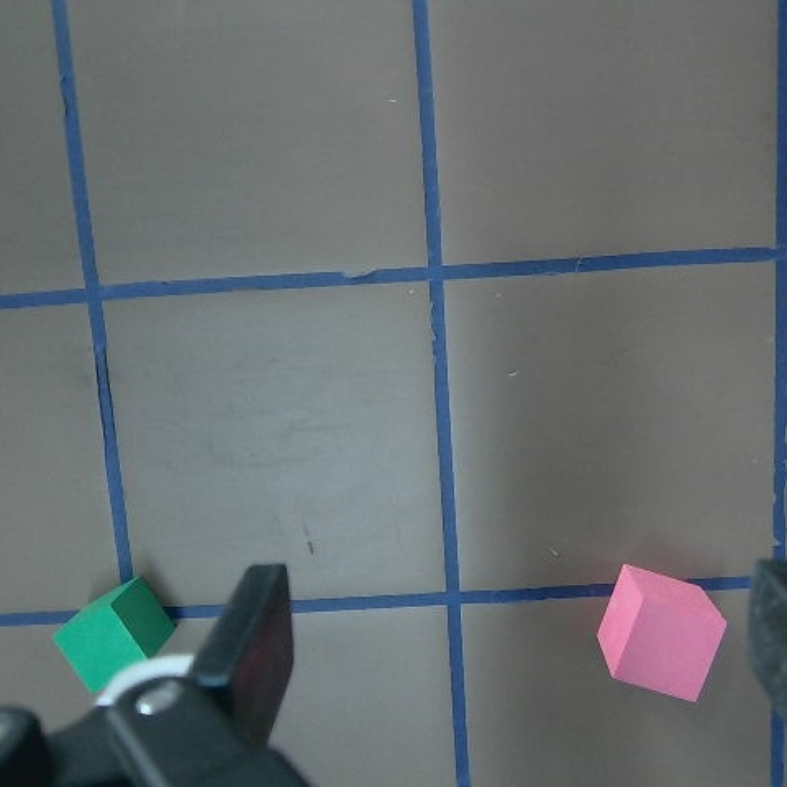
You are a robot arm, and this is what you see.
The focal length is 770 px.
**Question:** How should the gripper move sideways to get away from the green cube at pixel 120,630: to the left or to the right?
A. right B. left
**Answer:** A.

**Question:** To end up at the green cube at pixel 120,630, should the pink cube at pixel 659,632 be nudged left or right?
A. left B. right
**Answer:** A.

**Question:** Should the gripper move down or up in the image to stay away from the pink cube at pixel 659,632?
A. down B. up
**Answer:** B.

